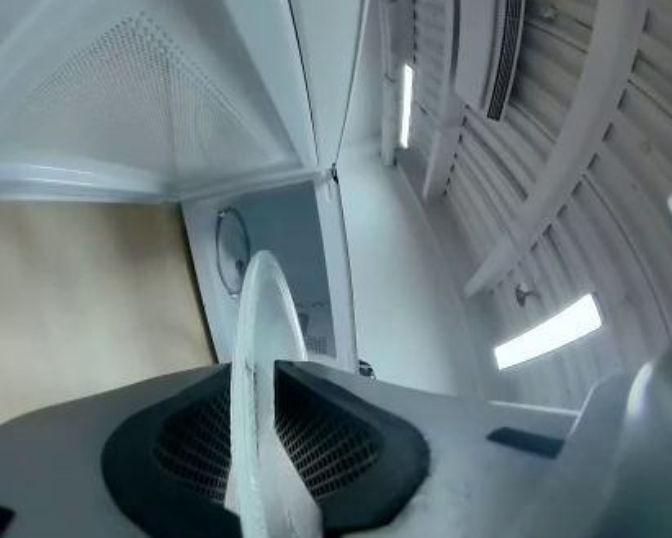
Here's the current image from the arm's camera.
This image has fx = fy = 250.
**Question:** Find the depth of point column 49, row 378.
**Answer:** Estimated at 11.2 centimetres.

**Question:** Report the depth value at point column 162, row 306.
**Answer:** Looks like 28.6 centimetres.

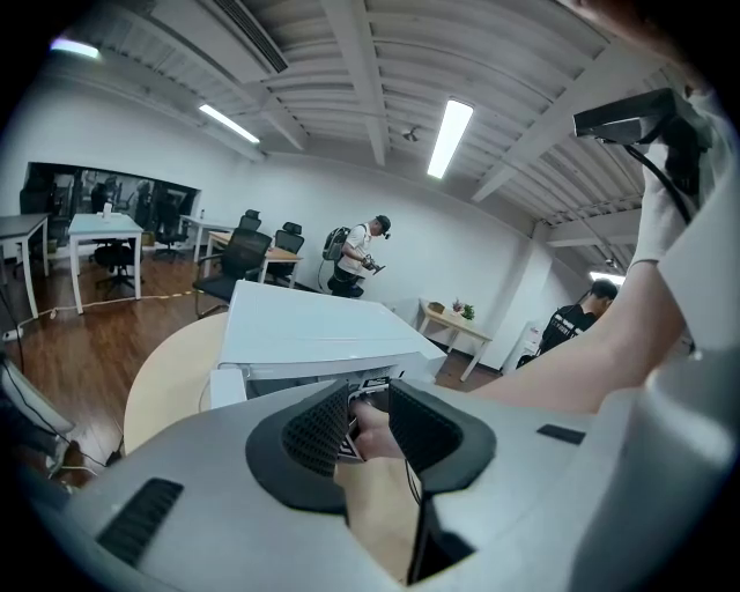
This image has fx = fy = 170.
**Question:** Find the depth of point column 524, row 257.
**Answer:** Estimated at 245.1 centimetres.

**Question:** Report the depth value at point column 315, row 237.
**Answer:** Looks like 302.1 centimetres.

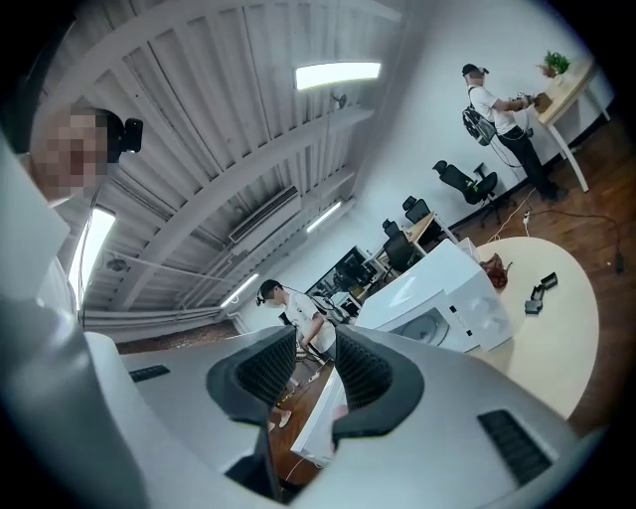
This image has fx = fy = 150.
**Question:** Find the depth of point column 200, row 294.
**Answer:** Estimated at 273.5 centimetres.

**Question:** Report the depth value at point column 195, row 219.
**Answer:** Looks like 144.6 centimetres.

